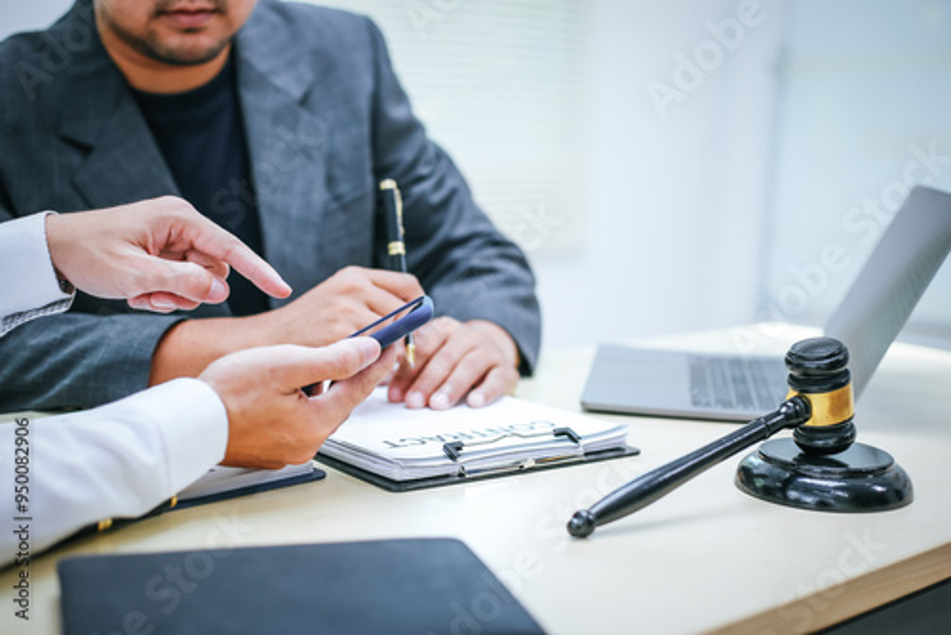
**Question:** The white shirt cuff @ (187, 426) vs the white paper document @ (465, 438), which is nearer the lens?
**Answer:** white shirt cuff

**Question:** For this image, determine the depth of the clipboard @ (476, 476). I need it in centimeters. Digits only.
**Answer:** 101.7

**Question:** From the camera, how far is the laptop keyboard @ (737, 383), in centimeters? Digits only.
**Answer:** 131.2

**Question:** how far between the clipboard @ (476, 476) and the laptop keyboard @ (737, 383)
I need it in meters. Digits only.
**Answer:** 0.399

